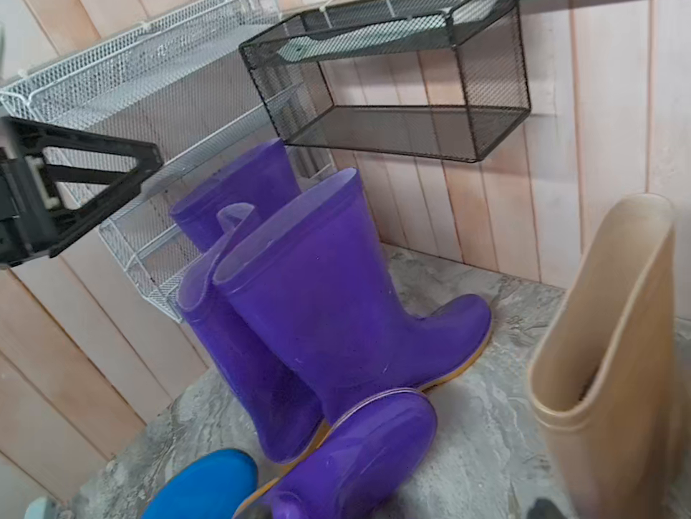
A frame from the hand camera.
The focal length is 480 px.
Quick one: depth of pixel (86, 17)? 0.655 metres
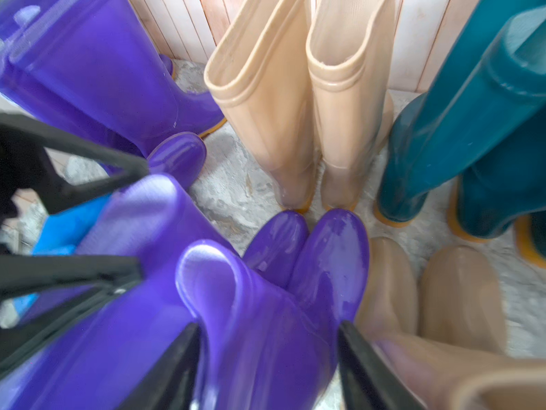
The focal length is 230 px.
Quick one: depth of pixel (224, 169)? 0.483 metres
